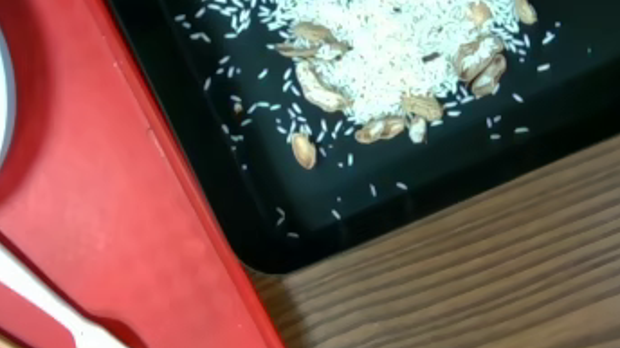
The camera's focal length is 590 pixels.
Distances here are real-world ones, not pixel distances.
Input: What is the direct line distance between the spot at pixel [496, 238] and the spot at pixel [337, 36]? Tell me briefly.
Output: Around 5.4 inches.
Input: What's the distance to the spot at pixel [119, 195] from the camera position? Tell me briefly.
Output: About 13.6 inches.
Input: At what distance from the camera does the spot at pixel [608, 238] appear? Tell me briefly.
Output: 11.7 inches or so.
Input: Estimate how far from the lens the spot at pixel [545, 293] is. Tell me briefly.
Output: Looks like 12.1 inches.
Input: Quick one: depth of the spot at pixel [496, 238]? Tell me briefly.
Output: 12.2 inches.
